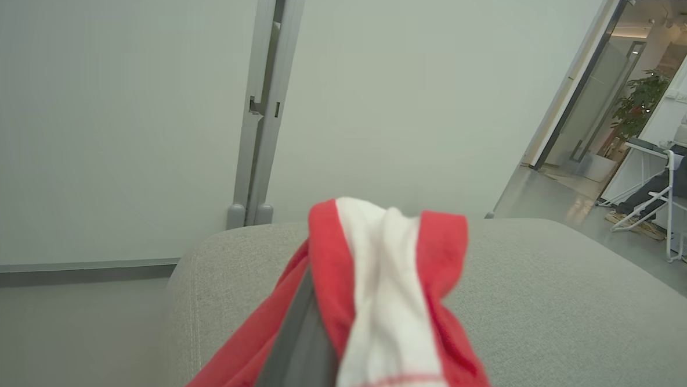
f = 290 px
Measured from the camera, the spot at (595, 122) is 3398 millimeters away.
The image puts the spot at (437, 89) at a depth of 791 millimeters.
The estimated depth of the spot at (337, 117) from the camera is 718 millimeters.
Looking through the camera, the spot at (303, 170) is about 738 millimeters away.
